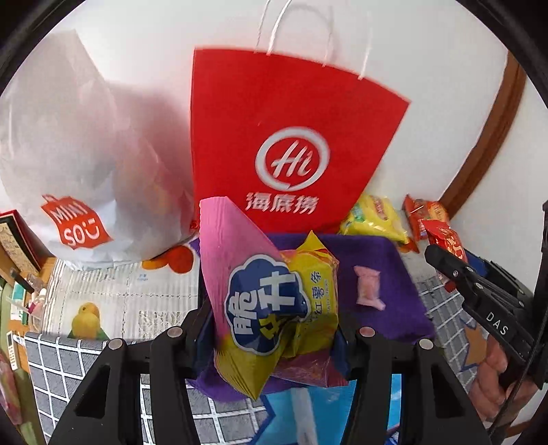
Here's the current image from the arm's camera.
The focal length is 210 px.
Give me the depth of pixel (140, 98).
A: 20.3 centimetres
B: 35.8 centimetres
C: 11.6 centimetres
A
Estimate the camera's range to pixel (100, 247).
A: 20.5 centimetres
B: 32.2 centimetres
C: 13.1 centimetres
A
Work out how far pixel (134, 144) is from pixel (114, 192).
A: 13.1 centimetres
B: 6.1 centimetres
C: 28.4 centimetres
B
Is the distance from the camera to pixel (114, 192) greater than the distance to pixel (294, 143)?
A: No
B: Yes
A
Can you estimate how far pixel (100, 247) is from pixel (294, 143)?
A: 17.2 centimetres
B: 26.9 centimetres
C: 11.1 centimetres
B
camera to pixel (134, 144) distance pls
A: 34.7 centimetres
B: 66.6 centimetres
C: 18.1 centimetres
D: 127.9 centimetres
C
Using depth, how far is pixel (331, 222) from pixel (256, 213)?
A: 11.8 centimetres
B: 16.6 centimetres
C: 23.4 centimetres
A
